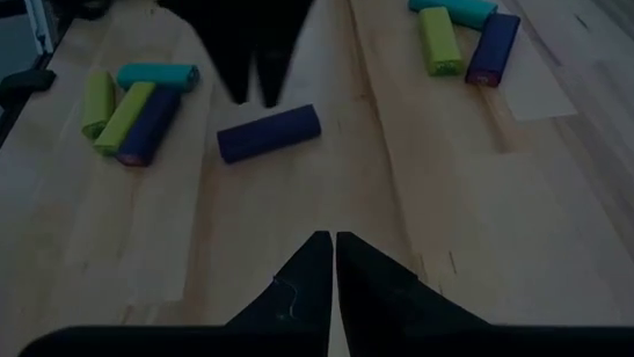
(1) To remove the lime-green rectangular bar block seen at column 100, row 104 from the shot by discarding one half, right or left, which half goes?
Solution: Left.
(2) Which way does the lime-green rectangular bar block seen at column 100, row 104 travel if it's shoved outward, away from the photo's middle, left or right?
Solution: Left.
